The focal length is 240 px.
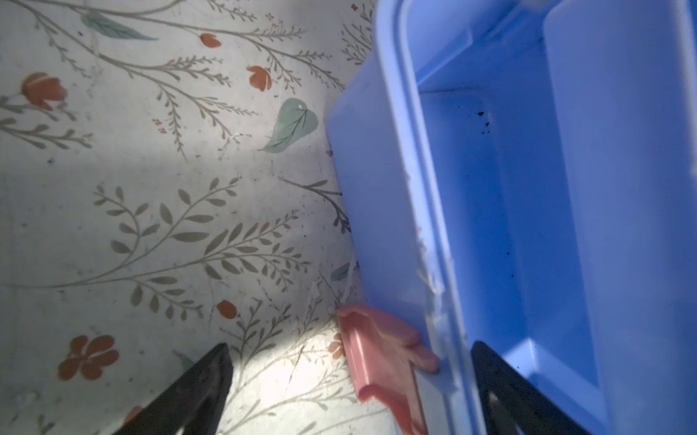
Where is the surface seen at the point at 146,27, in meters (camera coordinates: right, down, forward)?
(-0.085, -0.075, 0.103)

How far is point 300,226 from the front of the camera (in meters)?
0.128

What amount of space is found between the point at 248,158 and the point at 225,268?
0.050m

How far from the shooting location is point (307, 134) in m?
0.131

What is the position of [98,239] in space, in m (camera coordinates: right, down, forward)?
(-0.097, 0.008, 0.095)

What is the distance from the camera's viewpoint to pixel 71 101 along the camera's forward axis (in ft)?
0.304

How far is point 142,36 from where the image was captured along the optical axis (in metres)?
0.102

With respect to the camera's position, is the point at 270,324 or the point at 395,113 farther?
the point at 270,324

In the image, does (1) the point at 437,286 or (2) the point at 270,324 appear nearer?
(1) the point at 437,286

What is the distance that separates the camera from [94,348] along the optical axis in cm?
9.3

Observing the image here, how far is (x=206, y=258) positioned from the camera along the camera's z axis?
0.110m

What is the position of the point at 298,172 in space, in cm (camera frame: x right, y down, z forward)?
(-2.6, -2.2, 12.9)

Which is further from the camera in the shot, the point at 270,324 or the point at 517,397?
the point at 270,324

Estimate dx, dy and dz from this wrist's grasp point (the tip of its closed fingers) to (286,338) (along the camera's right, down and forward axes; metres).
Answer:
(-0.031, 0.006, 0.030)

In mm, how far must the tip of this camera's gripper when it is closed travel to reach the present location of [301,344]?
42

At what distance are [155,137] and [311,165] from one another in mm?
68

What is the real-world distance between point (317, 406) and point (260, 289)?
2.63 inches

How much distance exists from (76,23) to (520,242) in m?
0.251

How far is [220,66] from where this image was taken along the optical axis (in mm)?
114

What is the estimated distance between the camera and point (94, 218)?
0.094 meters

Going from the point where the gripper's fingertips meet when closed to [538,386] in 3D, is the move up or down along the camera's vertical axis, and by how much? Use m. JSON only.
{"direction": "down", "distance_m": 0.062}

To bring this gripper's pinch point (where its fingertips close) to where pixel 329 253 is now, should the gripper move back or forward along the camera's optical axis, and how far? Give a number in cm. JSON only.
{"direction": "forward", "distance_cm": 4.1}

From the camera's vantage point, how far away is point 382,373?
0.363ft

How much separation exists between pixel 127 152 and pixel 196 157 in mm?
24

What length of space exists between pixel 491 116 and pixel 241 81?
15.8 cm
